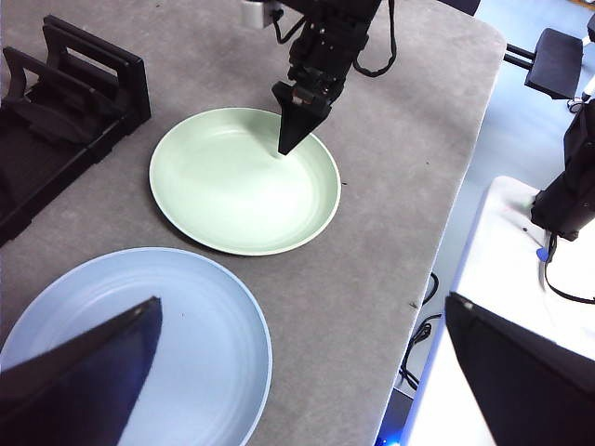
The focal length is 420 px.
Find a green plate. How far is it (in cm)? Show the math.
Pixel: (233, 186)
Opposite edges: (150, 182), (339, 182)
Apparent span = 339 - 150 = 189 px
Actual span ≈ 20.0 cm
Distance from the camera = focal length × actual span / apparent span = 420 × 20.0 / 189 = 44.4 cm
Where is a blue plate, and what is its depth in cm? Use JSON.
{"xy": [187, 345], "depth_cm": 9.6}
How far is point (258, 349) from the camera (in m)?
0.353
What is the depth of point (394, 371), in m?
0.383
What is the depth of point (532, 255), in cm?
49.3
